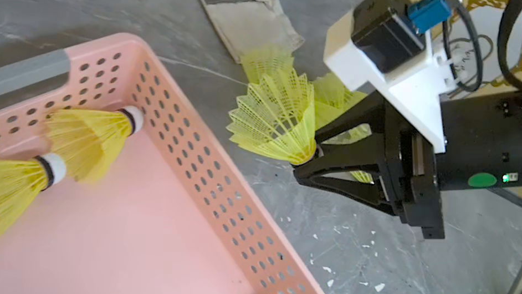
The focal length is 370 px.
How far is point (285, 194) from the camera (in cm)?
42.7
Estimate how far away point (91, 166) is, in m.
0.31
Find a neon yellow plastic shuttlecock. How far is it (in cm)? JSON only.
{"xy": [272, 120], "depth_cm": 26.7}
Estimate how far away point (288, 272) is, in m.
0.31
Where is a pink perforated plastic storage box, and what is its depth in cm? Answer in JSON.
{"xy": [158, 257], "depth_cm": 33.2}
